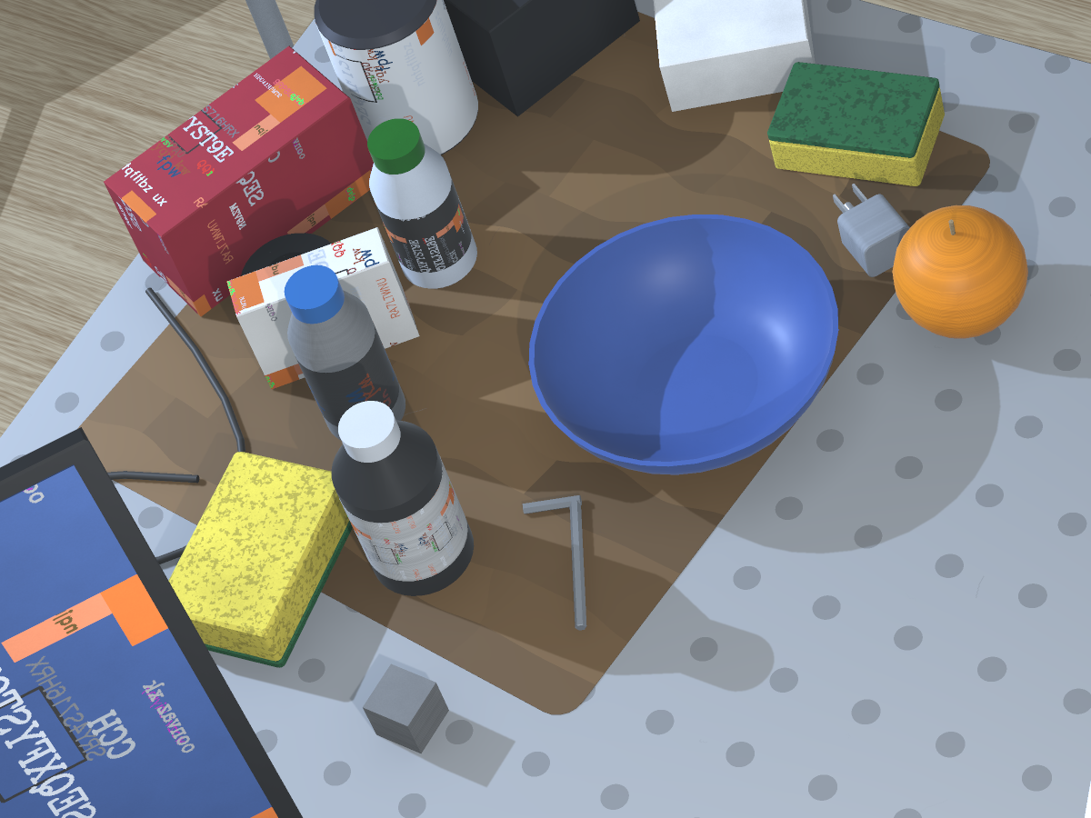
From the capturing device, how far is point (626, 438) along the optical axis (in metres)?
1.75

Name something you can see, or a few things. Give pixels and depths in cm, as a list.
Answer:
- bottle (400, 501): 166.0 cm
- charger (871, 232): 177.2 cm

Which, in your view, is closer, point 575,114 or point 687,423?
point 687,423

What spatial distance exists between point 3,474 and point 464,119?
0.75 metres

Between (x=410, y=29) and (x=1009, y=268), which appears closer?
(x=1009, y=268)

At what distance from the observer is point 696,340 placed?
5.851ft

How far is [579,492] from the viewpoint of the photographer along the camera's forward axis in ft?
5.72

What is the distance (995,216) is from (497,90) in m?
0.34

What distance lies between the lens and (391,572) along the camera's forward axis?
1.71 meters

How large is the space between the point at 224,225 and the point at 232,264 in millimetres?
32

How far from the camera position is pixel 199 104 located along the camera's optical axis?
10.895 feet

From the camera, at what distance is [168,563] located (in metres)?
1.78

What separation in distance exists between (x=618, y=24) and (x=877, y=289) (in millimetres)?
262

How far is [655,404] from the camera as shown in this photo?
176.3cm

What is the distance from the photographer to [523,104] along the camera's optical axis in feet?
6.28

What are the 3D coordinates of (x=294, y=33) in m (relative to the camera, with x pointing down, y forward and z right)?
(-0.394, 3.353, -0.263)

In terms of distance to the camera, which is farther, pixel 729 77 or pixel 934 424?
pixel 729 77

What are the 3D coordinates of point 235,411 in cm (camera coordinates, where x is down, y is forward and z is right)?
(0.1, 183.0, -17.8)
